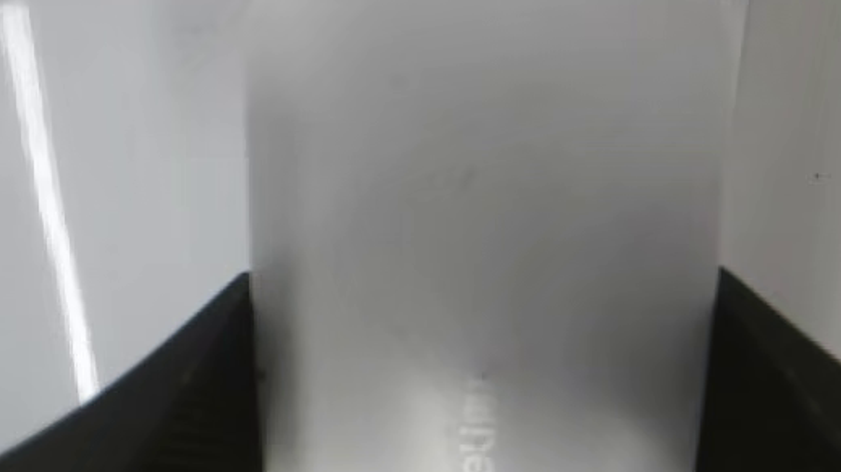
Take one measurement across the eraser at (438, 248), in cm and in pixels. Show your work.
Real size ≈ 6.0 cm
Edge pixels: (253, 247), (717, 250)
Apparent size = √((717 − 253)² + (250 − 247)²) = 464 px
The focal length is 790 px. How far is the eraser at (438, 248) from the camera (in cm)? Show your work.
Distance from the camera = focal length × real size / apparent size = 790 × 6.0 / 464 = 10.2 cm
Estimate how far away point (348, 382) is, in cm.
10.5
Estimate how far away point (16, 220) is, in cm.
17.5
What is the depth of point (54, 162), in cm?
17.1
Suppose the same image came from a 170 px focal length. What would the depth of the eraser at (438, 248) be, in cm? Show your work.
Distance from the camera = focal length × real size / apparent size = 170 × 6.0 / 464 = 2.2 cm
